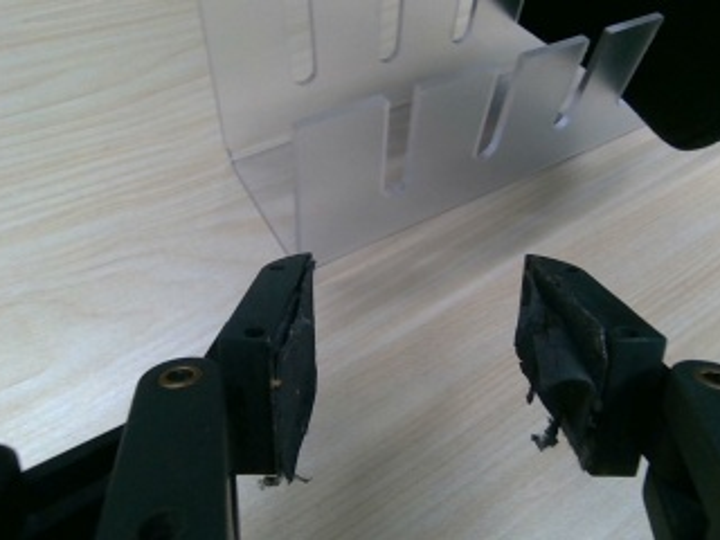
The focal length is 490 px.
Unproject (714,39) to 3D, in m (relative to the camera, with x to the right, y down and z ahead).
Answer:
(0.110, -0.072, 0.147)

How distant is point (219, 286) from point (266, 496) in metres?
0.072

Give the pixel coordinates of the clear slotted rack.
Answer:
(430, 145)

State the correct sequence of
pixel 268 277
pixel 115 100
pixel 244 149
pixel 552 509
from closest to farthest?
pixel 268 277 < pixel 552 509 < pixel 244 149 < pixel 115 100

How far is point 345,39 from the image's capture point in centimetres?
18.4

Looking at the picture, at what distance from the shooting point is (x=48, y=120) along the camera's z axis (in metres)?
0.214

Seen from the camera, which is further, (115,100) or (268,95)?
(115,100)

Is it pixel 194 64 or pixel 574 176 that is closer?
pixel 574 176

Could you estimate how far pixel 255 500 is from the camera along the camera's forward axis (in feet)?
0.449

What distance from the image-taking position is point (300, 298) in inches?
3.65

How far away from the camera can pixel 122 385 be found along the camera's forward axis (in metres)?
0.152

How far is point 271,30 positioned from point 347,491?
15.0 centimetres

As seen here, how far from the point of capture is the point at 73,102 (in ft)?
0.726

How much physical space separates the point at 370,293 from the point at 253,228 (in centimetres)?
5.2

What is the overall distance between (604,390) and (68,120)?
0.759ft

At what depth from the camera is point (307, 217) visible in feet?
0.490

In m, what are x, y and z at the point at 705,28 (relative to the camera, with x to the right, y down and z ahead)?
(0.110, -0.077, 0.150)

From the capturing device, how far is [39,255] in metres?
0.176
